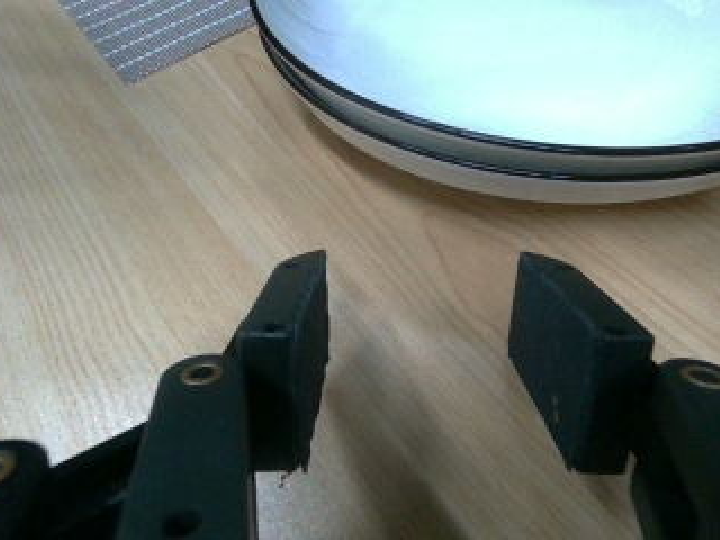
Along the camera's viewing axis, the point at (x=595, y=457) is 0.071 m out.
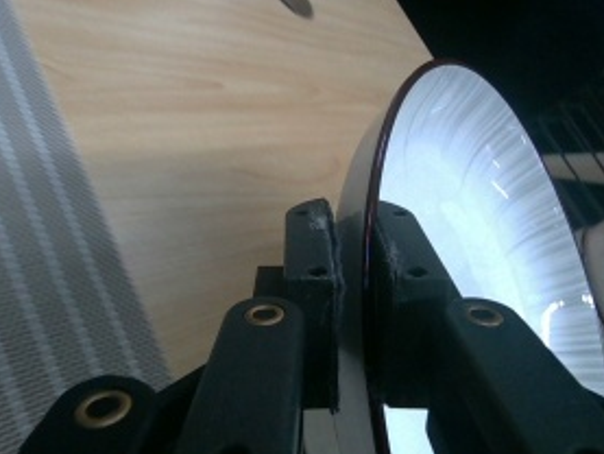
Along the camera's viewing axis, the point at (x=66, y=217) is 0.181 m out.
